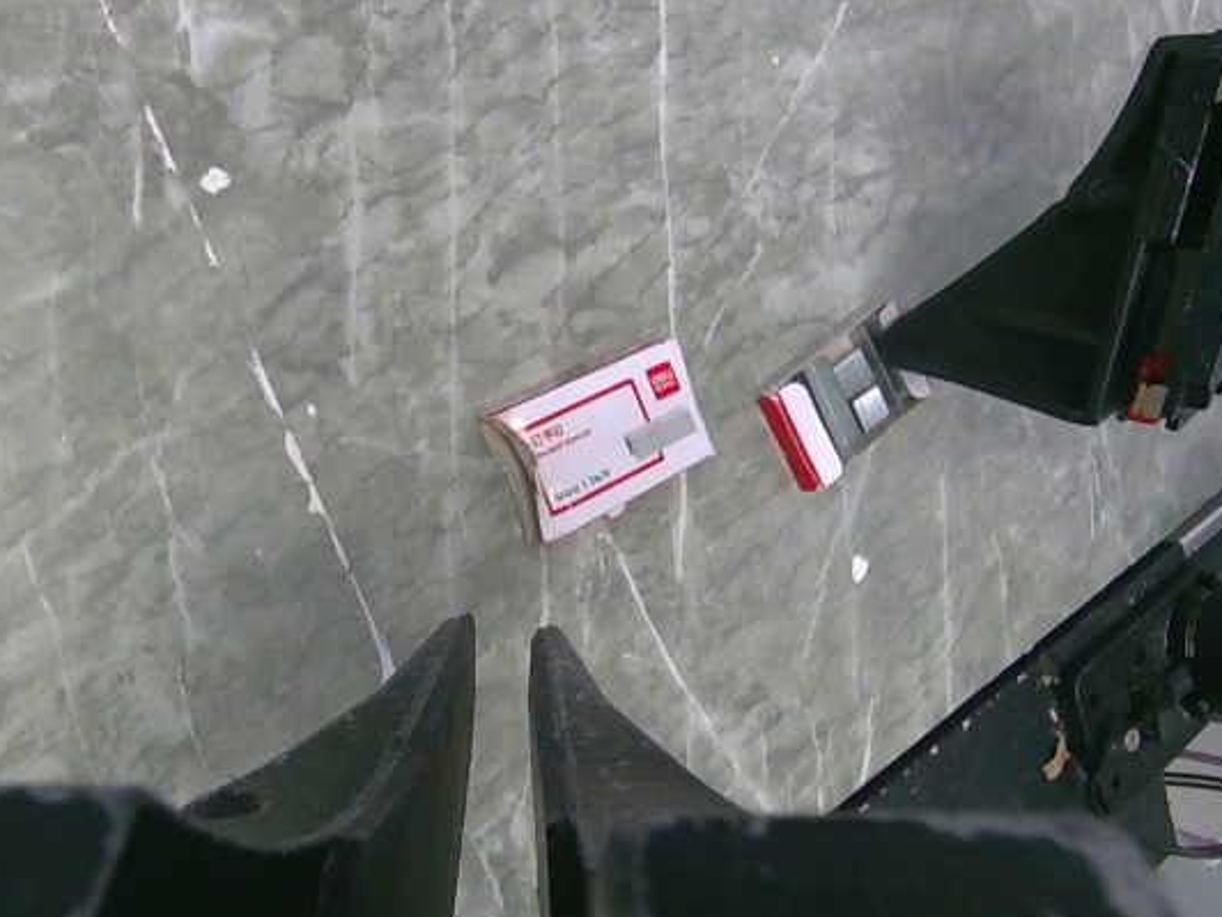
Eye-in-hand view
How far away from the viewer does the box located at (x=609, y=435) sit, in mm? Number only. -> 263
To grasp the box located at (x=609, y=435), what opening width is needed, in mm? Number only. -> 38
